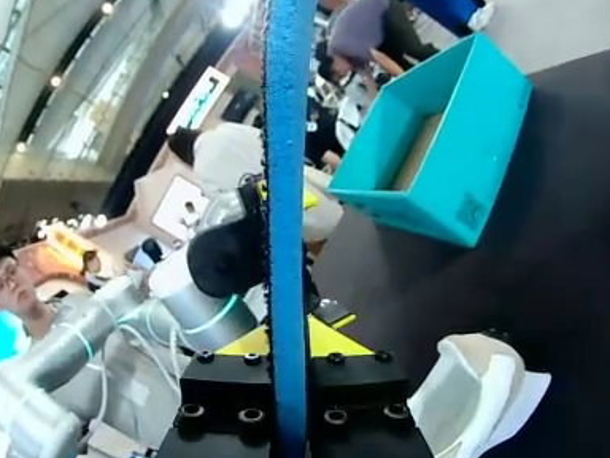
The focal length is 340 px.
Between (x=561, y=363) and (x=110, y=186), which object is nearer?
(x=561, y=363)

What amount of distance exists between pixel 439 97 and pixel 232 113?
5987 mm

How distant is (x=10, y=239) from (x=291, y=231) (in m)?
6.77

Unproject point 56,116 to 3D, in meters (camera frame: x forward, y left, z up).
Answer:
(4.633, 4.564, 1.939)

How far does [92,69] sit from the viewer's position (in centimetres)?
487.7

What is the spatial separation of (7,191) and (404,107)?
20.270 feet

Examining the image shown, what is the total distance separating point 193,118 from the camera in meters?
6.27

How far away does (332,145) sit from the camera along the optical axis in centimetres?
190.4

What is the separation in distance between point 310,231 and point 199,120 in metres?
5.48

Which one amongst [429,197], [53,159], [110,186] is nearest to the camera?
[429,197]

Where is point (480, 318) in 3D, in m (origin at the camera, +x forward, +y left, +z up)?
(0.363, -0.216, -0.115)

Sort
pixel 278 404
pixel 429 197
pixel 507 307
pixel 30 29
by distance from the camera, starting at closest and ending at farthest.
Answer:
pixel 278 404 → pixel 507 307 → pixel 429 197 → pixel 30 29

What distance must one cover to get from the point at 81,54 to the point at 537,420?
21.998ft

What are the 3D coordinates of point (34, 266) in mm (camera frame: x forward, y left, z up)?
(3646, 3877, -651)

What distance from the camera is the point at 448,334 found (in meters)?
0.40

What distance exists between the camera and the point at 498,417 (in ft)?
0.71

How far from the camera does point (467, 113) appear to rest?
1.317 feet

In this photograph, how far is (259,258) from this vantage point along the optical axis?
1.029 ft

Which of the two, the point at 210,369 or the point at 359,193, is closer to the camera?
the point at 210,369

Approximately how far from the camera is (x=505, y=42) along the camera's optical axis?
182.7 cm

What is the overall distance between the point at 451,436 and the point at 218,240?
0.895ft

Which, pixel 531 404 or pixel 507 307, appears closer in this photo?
pixel 531 404

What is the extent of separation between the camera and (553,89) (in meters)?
0.38
